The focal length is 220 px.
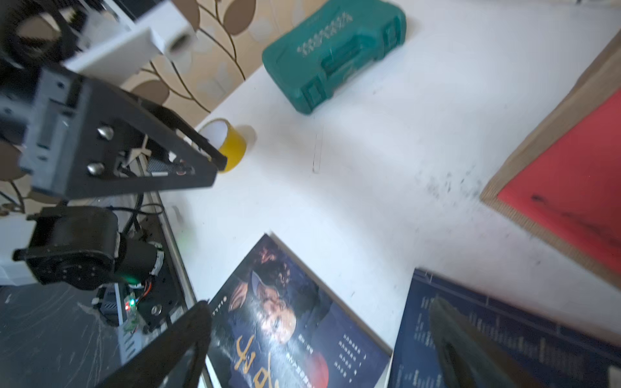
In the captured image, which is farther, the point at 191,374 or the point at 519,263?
the point at 519,263

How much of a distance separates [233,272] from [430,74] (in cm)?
44.1

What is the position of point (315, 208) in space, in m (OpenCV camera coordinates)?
(0.001, 0.025, 0.334)

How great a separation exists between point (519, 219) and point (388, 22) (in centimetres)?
36.1

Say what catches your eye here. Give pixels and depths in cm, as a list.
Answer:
- navy books (504,335): 19.3 cm

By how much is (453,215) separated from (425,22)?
1.303ft

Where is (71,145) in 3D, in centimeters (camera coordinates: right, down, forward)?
(-14.6, -2.5, 13.0)

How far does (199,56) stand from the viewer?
1.783 ft

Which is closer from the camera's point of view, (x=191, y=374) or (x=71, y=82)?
(x=191, y=374)

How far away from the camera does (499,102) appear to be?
31.2 cm

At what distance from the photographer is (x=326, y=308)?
0.833ft

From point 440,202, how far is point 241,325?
11.52 inches

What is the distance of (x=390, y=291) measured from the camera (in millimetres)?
252

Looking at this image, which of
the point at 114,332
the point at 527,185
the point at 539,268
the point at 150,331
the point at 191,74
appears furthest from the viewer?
the point at 191,74

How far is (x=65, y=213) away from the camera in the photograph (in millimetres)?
286

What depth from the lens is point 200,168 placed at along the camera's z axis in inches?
6.81

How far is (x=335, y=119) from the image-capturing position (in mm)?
405

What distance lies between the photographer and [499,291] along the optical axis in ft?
0.727
